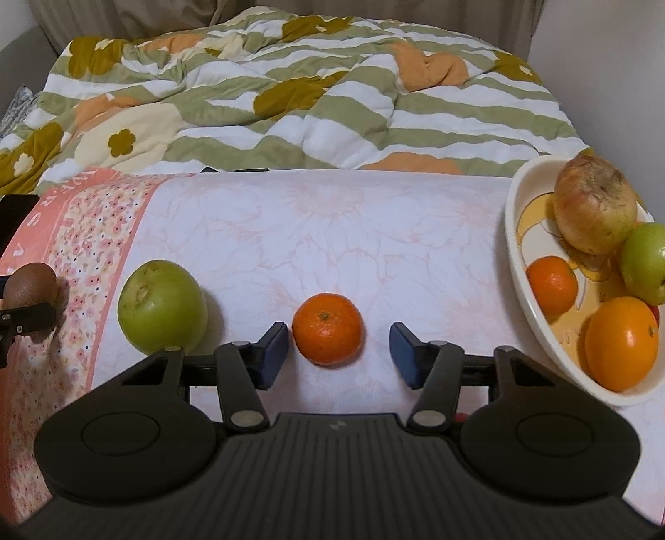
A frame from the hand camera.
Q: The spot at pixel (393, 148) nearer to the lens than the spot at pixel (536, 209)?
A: no
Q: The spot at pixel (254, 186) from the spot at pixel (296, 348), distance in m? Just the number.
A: 0.12
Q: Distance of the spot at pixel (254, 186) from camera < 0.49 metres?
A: yes
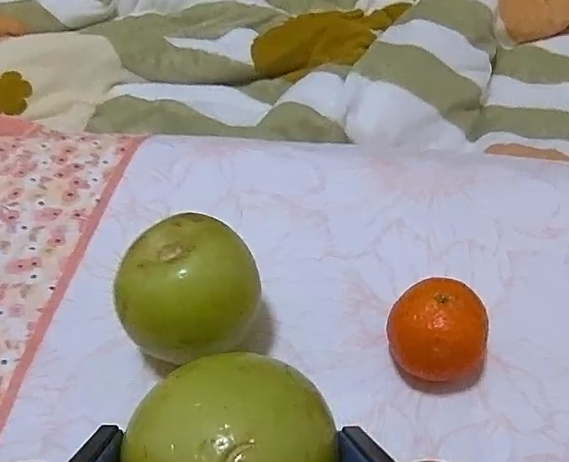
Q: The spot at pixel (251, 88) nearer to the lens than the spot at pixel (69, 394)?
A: no
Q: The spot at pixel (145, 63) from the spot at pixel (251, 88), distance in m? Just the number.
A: 0.13
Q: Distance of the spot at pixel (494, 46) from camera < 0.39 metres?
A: no
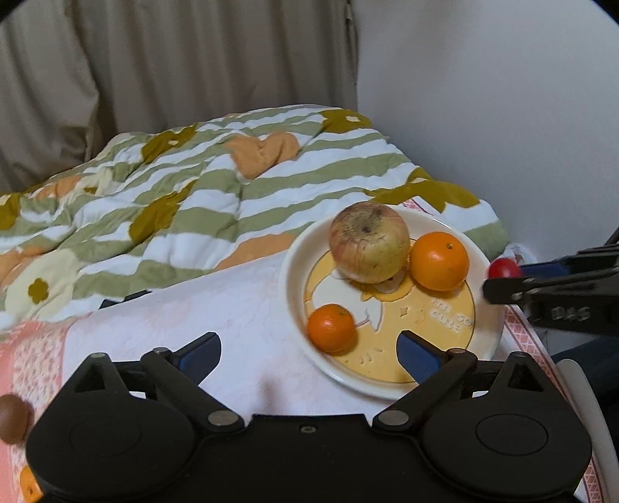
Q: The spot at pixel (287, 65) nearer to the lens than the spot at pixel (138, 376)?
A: no
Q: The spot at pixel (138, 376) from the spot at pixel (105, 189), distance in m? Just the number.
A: 0.93
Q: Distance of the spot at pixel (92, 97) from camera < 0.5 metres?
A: no
